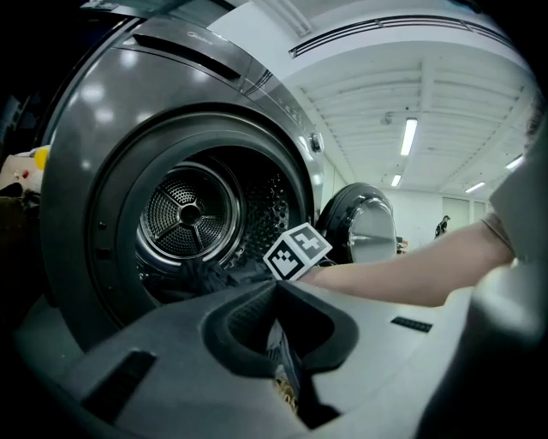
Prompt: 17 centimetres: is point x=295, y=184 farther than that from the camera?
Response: Yes

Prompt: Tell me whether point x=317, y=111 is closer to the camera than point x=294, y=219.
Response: No

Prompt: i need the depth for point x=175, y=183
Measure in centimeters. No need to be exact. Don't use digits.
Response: Forty-seven centimetres

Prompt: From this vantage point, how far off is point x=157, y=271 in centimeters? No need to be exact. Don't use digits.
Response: Forty centimetres

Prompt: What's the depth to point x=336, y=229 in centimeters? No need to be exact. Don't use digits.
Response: Thirty-six centimetres

